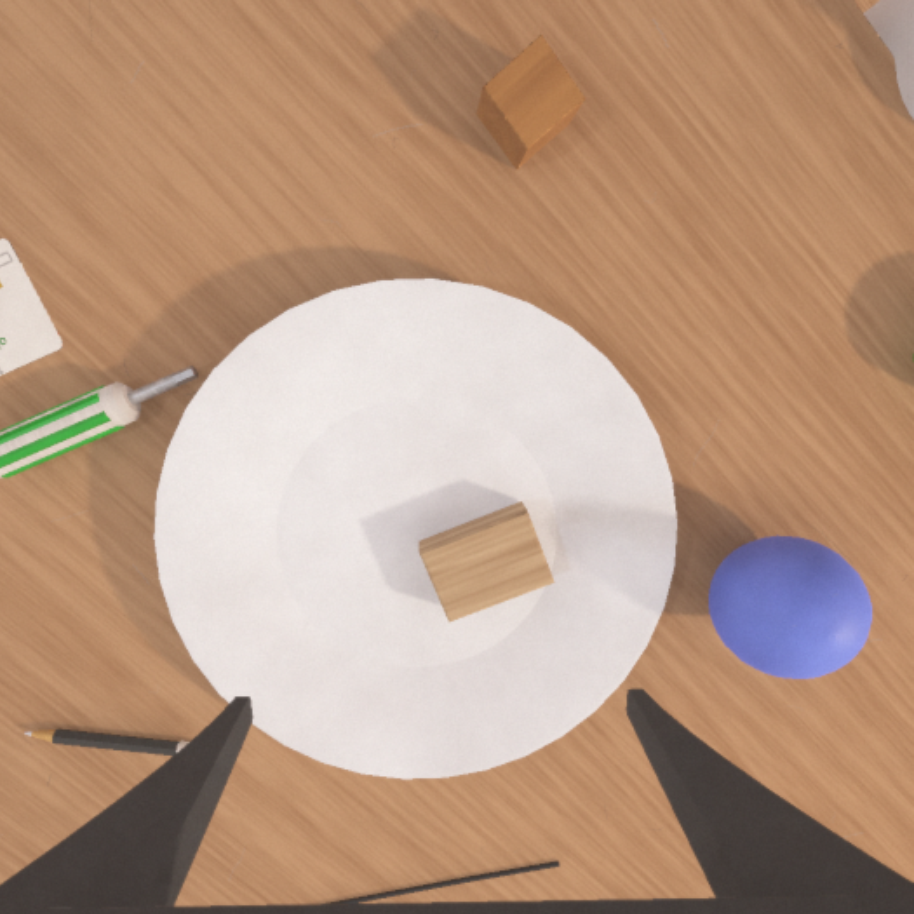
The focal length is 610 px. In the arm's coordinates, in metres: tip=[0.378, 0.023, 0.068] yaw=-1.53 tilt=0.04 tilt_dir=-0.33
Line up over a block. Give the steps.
Block: pixel (484, 561)
Going straight down, the gripper lands at: (429, 528)
Offset right in the image ≈ 0.026 m
Offset up in the image ≈ -0.011 m
Image right, in the arm's axes = (cos(yaw), sin(yaw)) = (cos(-1.53), sin(-1.53)) = (0.041, -0.999)
Image up, in the arm's axes = (-sin(yaw), cos(yaw)) = (0.999, 0.041)
Move = offset right × image right + offset up × image up = 0.026 × (0.041, -0.999) + (-0.011) × (0.999, 0.041) = (-0.010, -0.026) m
New position = tip + move = (0.378, 0.023) + (-0.010, -0.026) = (0.368, -0.003) m
Distance to move = √((-0.010)² + (-0.026)²) = 0.028 m
Lined up before the move (within 0.02 m)? 0.028 ≥ 0.02, so no
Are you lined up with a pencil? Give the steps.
Pencil: pixel (108, 742)
Going straight down, the gripper lands at: (429, 528)
Offset right in the image ≈ -0.179 m
Offset up in the image ≈ -0.115 m
Image right, in the arm's axes = (cos(yaw), sin(yaw)) = (cos(-1.53), sin(-1.53)) = (0.041, -0.999)
Image up, in the arm's axes = (-sin(yaw), cos(yaw)) = (0.999, 0.041)
Move = offset right × image right + offset up × image up = -0.179 × (0.041, -0.999) + (-0.115) × (0.999, 0.041) = (-0.122, 0.174) m
New position = tip + move = (0.378, 0.023) + (-0.122, 0.174) = (0.256, 0.197) m
Distance to move = √((-0.122)² + 0.174²) = 0.213 m
Lined up (within 0.02 m)? 0.213 ≥ 0.02, so no
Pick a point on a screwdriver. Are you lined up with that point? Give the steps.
Screwdriver: pixel (70, 425)
Going straight down, the gripper lands at: (429, 528)
Offset right in the image ≈ -0.166 m
Offset up in the image ≈ 0.060 m
Image right, in the arm's axes = (cos(yaw), sin(yaw)) = (cos(-1.53), sin(-1.53)) = (0.041, -0.999)
Image up, in the arm's axes = (-sin(yaw), cos(yaw)) = (0.999, 0.041)
Move = offset right × image right + offset up × image up = -0.166 × (0.041, -0.999) + 0.060 × (0.999, 0.041) = (0.053, 0.168) m
New position = tip + move = (0.378, 0.023) + (0.053, 0.168) = (0.431, 0.191) m
Distance to move = √(0.053² + 0.168²) = 0.176 m
Lined up (within 0.02 m)? 0.176 ≥ 0.02, so no
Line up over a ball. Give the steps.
Ball: pixel (789, 606)
Going straight down, the gripper lands at: (429, 528)
Offset right in the image ≈ 0.153 m
Offset up in the image ≈ -0.023 m
Image right, in the arm's axes = (cos(yaw), sin(yaw)) = (cos(-1.53), sin(-1.53)) = (0.041, -0.999)
Image up, in the arm's axes = (-sin(yaw), cos(yaw)) = (0.999, 0.041)
Move = offset right × image right + offset up × image up = 0.153 × (0.041, -0.999) + (-0.023) × (0.999, 0.041) = (-0.017, -0.154) m
New position = tip + move = (0.378, 0.023) + (-0.017, -0.154) = (0.361, -0.131) m
Distance to move = √((-0.017)² + (-0.154)²) = 0.155 m
Lined up before the move (within 0.02 m)? 0.155 ≥ 0.02, so no
